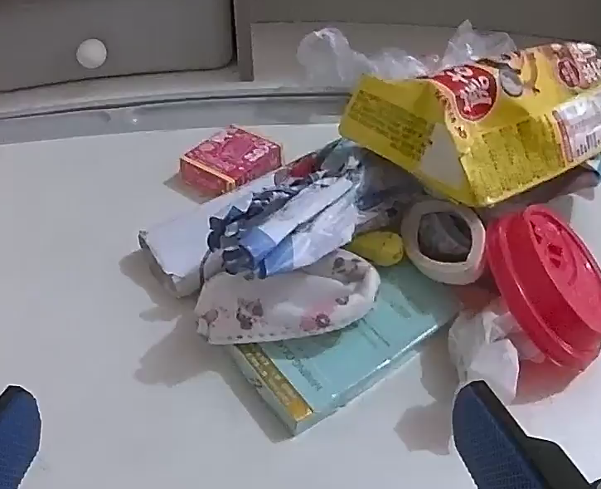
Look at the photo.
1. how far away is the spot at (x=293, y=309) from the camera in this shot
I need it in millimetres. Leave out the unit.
204
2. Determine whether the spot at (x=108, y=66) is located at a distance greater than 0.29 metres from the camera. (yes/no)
yes
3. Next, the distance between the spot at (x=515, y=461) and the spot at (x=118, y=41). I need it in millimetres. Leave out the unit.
413
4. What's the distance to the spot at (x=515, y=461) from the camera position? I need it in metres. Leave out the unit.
0.083
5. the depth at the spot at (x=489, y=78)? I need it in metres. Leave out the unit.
0.217
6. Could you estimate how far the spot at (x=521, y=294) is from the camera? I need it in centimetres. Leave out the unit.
19.7
